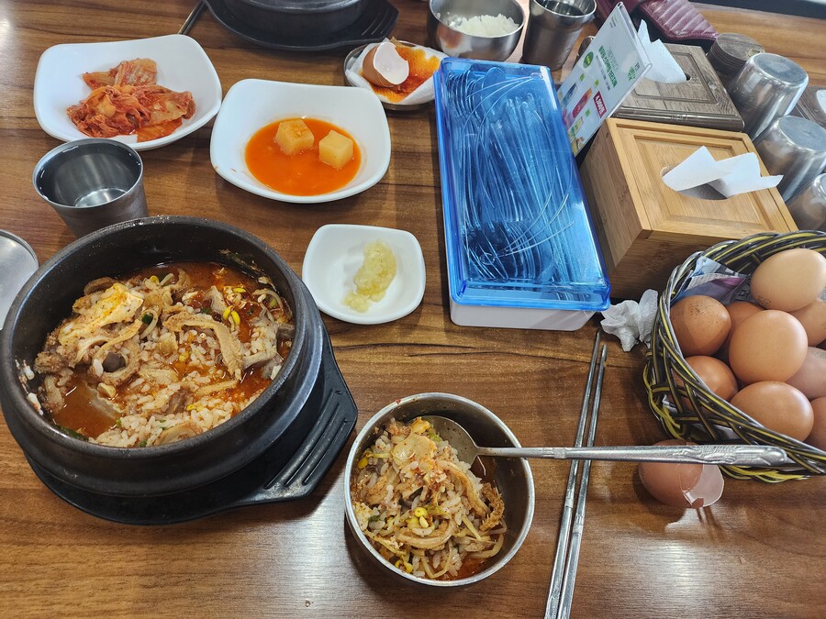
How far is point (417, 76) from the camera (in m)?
0.559
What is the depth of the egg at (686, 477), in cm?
37.4
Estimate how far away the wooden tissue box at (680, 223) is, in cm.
45.9
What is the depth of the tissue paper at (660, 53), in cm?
49.5
